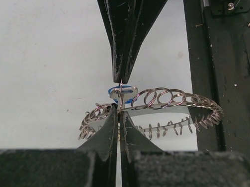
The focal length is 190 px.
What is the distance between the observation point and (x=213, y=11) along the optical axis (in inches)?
15.69

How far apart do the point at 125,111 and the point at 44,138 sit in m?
0.307

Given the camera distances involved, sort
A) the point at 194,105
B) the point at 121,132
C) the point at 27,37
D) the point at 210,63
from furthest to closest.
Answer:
the point at 27,37, the point at 210,63, the point at 194,105, the point at 121,132

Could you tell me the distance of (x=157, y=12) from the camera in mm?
117

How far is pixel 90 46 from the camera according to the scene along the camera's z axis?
444 mm

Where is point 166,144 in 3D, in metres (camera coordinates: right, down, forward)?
(0.071, 0.088, 0.336)

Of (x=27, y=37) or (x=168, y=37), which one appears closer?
(x=168, y=37)

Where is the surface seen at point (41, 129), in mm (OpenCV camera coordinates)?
(-172, 75, 397)

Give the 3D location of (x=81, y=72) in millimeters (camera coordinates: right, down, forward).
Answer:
(-95, -46, 424)

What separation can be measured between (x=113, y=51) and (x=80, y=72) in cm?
29.7

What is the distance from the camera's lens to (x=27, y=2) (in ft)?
1.809

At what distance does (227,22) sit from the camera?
0.390m

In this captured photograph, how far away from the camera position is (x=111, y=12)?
11.6cm

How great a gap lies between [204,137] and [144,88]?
0.137 meters

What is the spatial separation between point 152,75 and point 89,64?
14.3 cm

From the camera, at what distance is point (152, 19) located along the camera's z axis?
0.120 m

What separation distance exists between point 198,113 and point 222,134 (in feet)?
0.592

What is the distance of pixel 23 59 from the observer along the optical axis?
1.562ft

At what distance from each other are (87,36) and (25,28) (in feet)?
0.642

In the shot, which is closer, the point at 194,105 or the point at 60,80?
the point at 194,105

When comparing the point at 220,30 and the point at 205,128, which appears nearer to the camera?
the point at 205,128

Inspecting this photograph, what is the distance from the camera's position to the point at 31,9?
536mm

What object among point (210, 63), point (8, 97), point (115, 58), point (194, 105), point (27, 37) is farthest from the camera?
point (27, 37)
